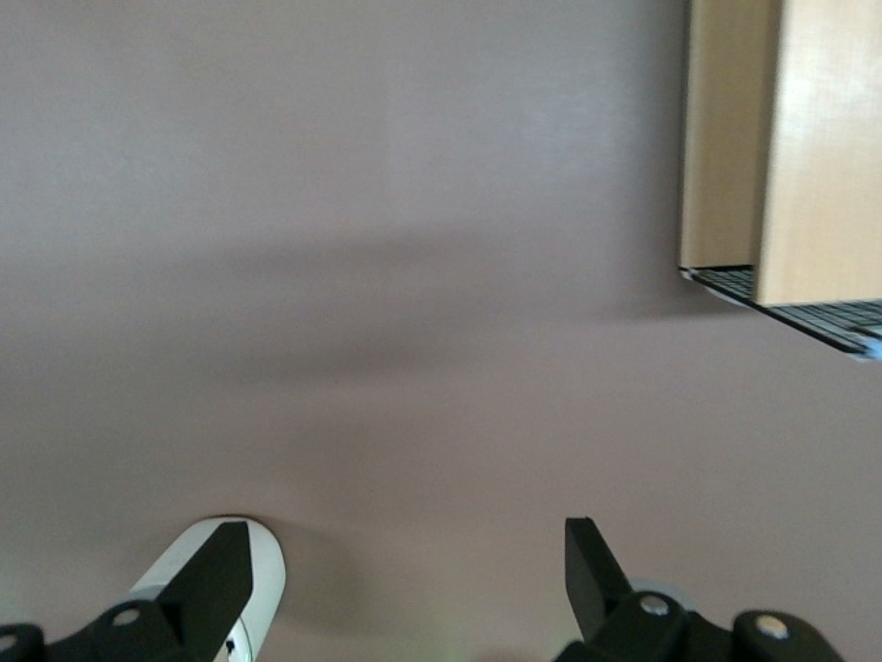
what's the side-to-side gap from the fingers to the box at (786, 152) 8.9 inches to the right or so.
